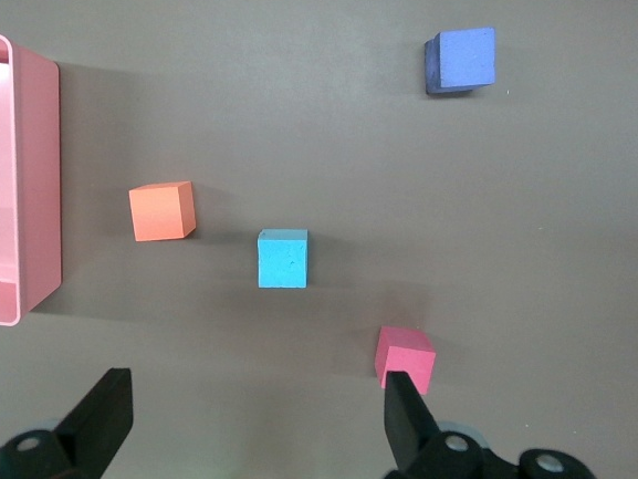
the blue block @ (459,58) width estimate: 7.3 cm.
